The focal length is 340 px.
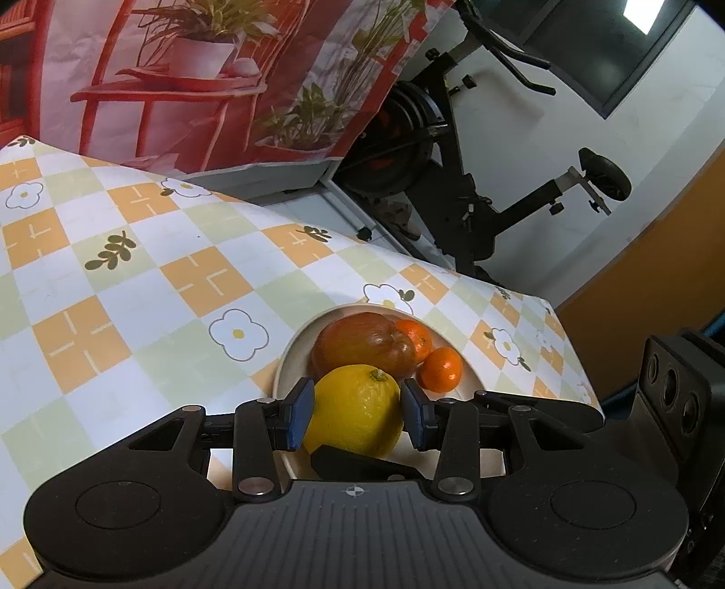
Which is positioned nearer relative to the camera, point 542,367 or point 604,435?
point 604,435

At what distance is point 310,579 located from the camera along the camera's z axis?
0.037m

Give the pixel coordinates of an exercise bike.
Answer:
(457,181)

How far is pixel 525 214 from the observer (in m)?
1.021

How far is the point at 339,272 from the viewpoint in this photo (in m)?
0.333

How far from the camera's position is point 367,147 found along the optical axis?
4.005ft

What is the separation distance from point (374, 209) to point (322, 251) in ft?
3.616

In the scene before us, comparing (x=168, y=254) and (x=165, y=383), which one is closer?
(x=165, y=383)

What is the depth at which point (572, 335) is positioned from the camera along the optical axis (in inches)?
31.55

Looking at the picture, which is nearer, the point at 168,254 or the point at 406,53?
the point at 168,254

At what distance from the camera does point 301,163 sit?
1.054 meters

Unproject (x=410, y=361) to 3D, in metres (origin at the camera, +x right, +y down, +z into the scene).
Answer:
(0.037, 0.037, 0.223)

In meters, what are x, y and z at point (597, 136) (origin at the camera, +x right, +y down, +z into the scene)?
(0.958, -0.674, 0.951)

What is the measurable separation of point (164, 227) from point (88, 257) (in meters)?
0.075

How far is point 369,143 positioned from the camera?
3.966ft

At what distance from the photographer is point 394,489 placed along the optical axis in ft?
0.197

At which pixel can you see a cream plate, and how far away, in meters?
(289, 358), 0.213 meters

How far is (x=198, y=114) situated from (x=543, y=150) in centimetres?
123.6

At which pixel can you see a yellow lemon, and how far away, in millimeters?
(356,409), 148 millimeters

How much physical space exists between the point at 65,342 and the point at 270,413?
16.5 centimetres
